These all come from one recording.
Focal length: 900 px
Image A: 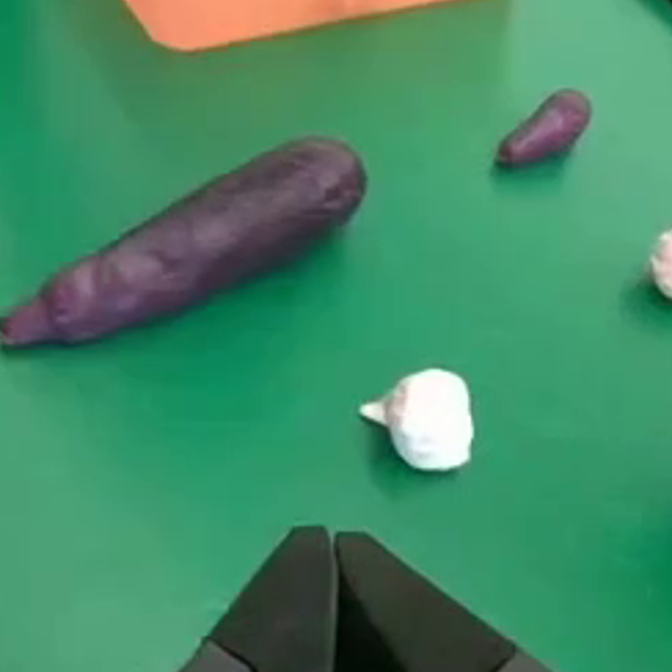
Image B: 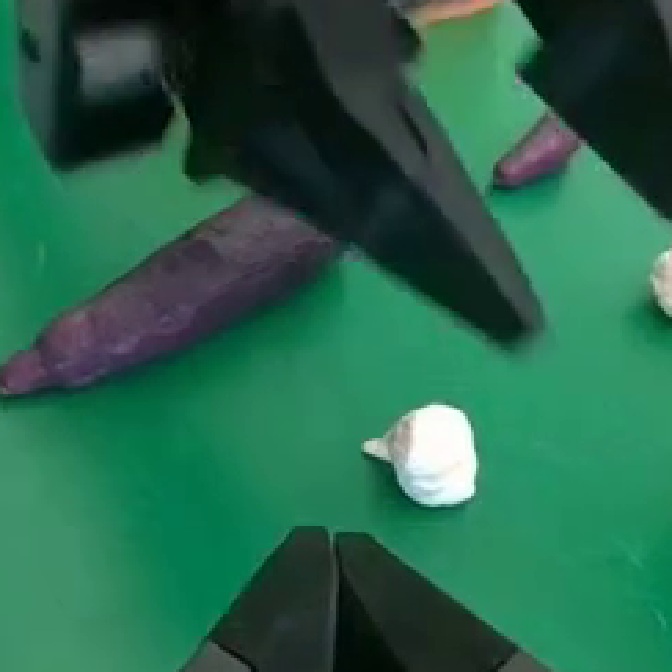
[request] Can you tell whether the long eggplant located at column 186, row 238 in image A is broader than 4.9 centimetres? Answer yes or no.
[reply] No.
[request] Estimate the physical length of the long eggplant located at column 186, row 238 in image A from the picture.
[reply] Approximately 15.8 centimetres.
